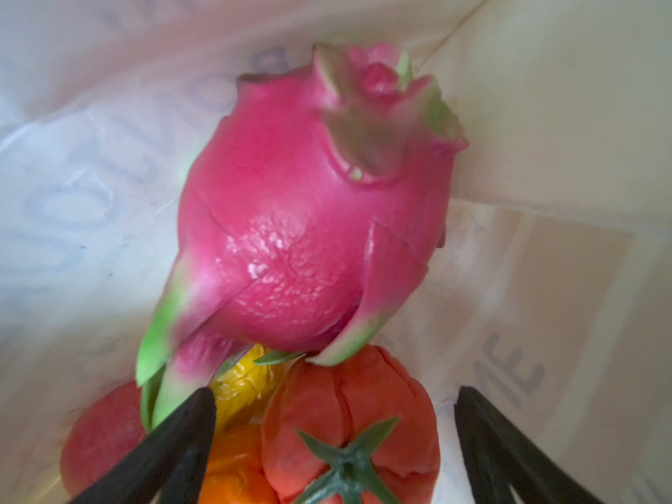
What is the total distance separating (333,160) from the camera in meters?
0.07

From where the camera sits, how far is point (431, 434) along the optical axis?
4.54 inches

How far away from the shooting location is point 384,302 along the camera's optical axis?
0.282ft

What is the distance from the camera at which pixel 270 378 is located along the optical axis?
0.16m

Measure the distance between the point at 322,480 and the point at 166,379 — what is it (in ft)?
0.21

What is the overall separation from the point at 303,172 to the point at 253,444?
0.388 feet

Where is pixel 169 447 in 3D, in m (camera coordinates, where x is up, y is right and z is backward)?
(-0.045, -0.041, -0.071)

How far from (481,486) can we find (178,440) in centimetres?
8.4

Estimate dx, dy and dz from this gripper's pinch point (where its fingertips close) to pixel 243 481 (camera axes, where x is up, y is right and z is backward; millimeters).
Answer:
(-38, -35, -19)

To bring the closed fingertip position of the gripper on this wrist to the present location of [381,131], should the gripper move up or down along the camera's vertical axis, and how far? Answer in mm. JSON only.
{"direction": "up", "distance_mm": 76}

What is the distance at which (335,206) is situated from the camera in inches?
2.74

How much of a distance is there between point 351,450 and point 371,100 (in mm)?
105

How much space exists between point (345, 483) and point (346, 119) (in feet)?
0.35

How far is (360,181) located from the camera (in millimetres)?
66

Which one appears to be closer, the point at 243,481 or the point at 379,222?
the point at 379,222

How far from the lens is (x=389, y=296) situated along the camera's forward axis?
0.09m

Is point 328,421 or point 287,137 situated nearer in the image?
point 287,137

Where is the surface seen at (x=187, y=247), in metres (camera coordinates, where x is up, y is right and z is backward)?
(0.001, -0.043, -0.081)

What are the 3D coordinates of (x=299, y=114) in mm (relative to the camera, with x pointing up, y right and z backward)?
(31, -9, -68)

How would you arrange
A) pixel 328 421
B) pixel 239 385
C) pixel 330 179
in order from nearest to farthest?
1. pixel 330 179
2. pixel 328 421
3. pixel 239 385

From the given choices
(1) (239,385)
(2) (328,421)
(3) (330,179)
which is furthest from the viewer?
(1) (239,385)

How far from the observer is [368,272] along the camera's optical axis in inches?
3.07

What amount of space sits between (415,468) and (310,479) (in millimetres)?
39

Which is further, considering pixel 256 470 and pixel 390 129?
pixel 256 470

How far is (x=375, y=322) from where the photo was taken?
0.290ft

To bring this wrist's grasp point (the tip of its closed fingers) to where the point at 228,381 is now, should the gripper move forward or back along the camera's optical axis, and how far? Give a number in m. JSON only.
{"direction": "forward", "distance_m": 0.055}

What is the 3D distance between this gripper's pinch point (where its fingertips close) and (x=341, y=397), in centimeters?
1.6
